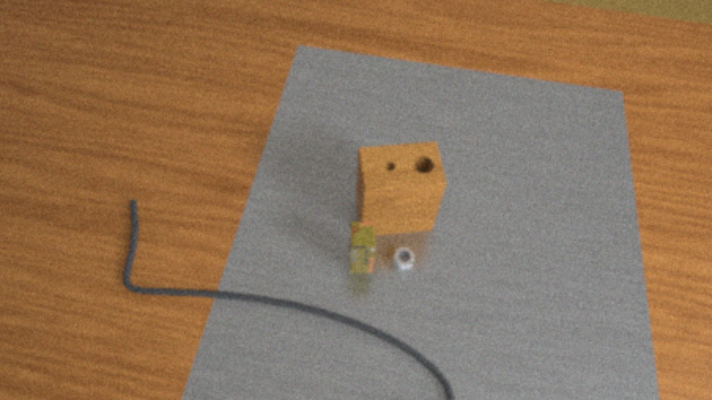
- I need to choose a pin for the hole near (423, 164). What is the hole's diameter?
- 16 millimetres
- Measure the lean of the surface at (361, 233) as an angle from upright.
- 90 deg
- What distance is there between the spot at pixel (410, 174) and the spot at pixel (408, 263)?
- 82 millimetres
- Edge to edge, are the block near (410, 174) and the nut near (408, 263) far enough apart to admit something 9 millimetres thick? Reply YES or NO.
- YES
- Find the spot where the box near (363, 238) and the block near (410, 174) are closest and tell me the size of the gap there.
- 13 millimetres
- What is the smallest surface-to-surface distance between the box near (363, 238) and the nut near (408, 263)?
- 18 millimetres
